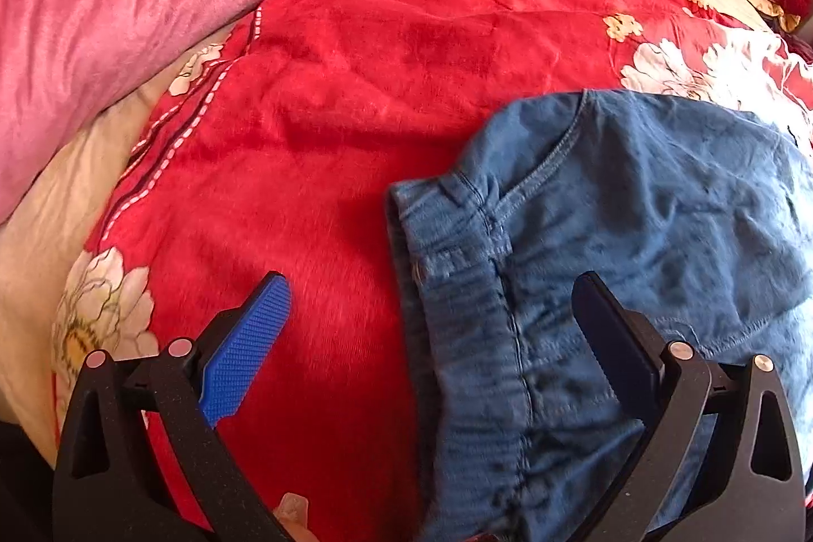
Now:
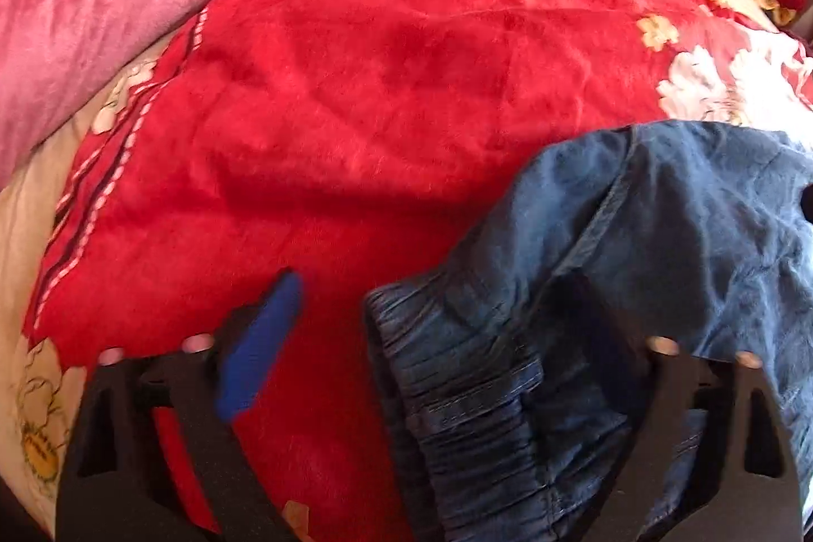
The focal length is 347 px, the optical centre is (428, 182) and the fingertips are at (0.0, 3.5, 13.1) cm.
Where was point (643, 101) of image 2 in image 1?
[604, 79]
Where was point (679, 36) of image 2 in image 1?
[642, 30]
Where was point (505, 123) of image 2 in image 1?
[490, 89]
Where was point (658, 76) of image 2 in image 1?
[621, 61]
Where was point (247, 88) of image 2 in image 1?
[306, 63]
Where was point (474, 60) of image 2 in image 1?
[468, 47]
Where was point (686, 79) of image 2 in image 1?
[650, 64]
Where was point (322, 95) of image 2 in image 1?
[359, 70]
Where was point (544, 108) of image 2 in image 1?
[519, 80]
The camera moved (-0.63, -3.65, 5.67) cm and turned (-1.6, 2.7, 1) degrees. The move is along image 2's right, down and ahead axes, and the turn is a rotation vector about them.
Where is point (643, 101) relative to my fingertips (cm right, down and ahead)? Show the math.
Same point in image 1: (604, 79)
Lens distortion: too large to triangulate
Estimated depth ≈ 16.4 cm
Right of the camera ≈ 12.1 cm
Down from the camera ≈ -4.5 cm
Offset = (right, down, depth) - fingertips = (12.1, -4.5, 16.4) - (0.0, 3.5, 13.1) = (12.1, -8.0, 3.3) cm
Would the fingertips close on that exact spot? no
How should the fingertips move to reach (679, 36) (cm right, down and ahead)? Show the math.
Same point in image 1: (642, 30)
Lens distortion: too large to triangulate
Estimated depth ≈ 18.1 cm
Right of the camera ≈ 17.7 cm
Down from the camera ≈ -10.3 cm
Offset = (right, down, depth) - fingertips = (17.7, -10.3, 18.1) - (0.0, 3.5, 13.1) = (17.7, -13.8, 5.0) cm
Would the fingertips close on that exact spot? no
